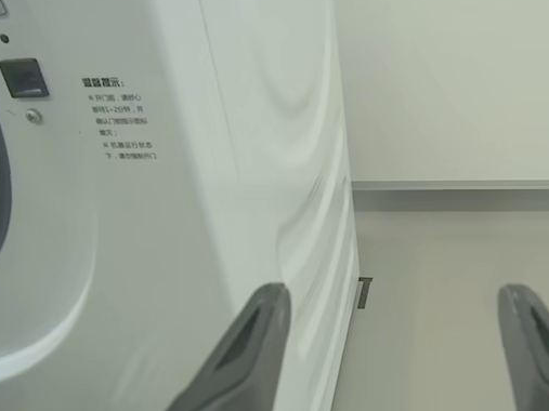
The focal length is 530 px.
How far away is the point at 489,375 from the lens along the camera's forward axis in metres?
0.649

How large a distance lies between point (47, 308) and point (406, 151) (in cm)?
70.5

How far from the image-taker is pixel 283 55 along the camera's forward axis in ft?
1.554

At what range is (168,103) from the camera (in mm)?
301

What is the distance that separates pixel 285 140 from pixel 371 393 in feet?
1.210

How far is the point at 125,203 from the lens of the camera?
1.102 feet

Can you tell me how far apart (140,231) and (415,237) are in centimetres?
72.4

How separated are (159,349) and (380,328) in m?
0.458

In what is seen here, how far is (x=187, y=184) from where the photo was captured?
1.048 feet

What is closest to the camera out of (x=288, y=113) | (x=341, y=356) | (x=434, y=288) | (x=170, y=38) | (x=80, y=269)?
(x=170, y=38)

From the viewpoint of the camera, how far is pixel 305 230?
535 millimetres

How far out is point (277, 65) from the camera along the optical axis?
46.0 cm

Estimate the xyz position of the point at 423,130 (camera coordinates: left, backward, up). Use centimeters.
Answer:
(-26.0, -94.4, 13.4)

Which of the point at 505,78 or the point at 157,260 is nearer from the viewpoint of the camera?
the point at 157,260

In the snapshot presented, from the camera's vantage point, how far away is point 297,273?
49.5 cm

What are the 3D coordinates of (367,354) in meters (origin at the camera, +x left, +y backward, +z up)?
(-0.127, -0.728, -0.207)

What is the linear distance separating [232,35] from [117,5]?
97 millimetres

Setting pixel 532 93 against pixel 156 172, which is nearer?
pixel 156 172

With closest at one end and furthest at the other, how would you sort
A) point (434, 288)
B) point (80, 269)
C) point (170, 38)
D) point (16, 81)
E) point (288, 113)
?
point (170, 38) < point (16, 81) < point (80, 269) < point (288, 113) < point (434, 288)

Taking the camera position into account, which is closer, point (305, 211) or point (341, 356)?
point (305, 211)

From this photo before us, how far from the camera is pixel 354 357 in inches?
28.69

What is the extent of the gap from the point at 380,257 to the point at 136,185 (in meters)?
0.671

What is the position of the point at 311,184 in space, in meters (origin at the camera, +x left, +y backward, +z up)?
(-0.038, -0.568, 0.022)
